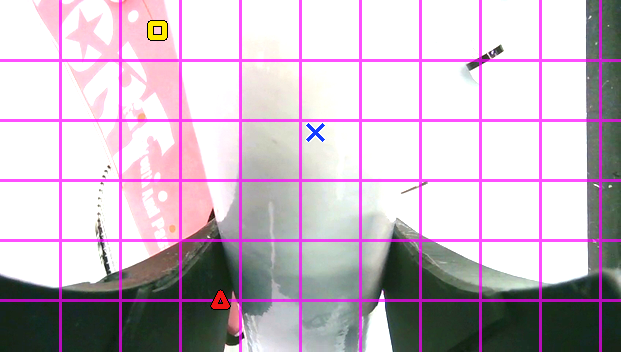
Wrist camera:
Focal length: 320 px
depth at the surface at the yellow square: 38.6 centimetres
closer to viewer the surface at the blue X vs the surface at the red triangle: the surface at the blue X
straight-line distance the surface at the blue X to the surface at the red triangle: 7.5 centimetres
